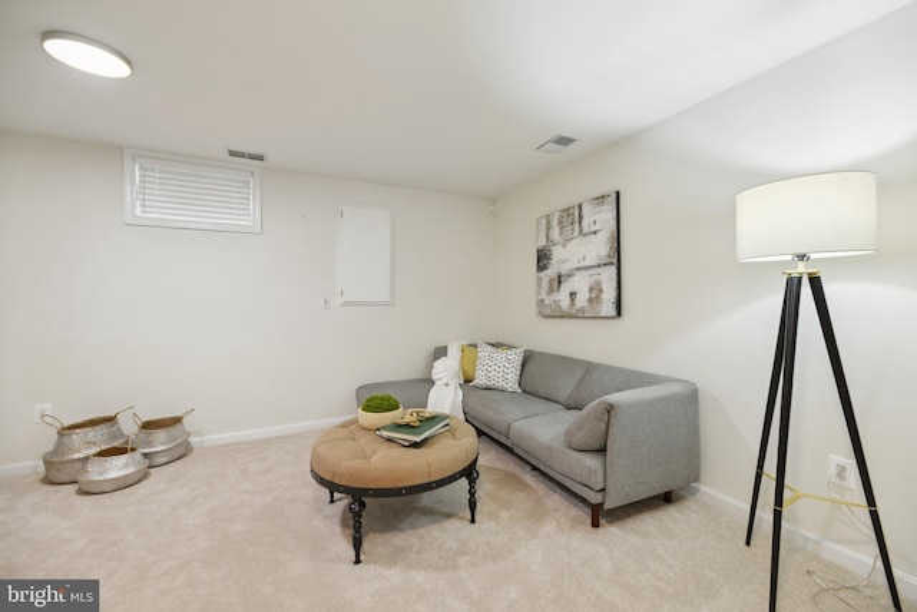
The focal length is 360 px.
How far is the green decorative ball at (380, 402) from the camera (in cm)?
212.3
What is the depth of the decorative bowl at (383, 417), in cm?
207.0
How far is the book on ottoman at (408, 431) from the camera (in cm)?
189.4
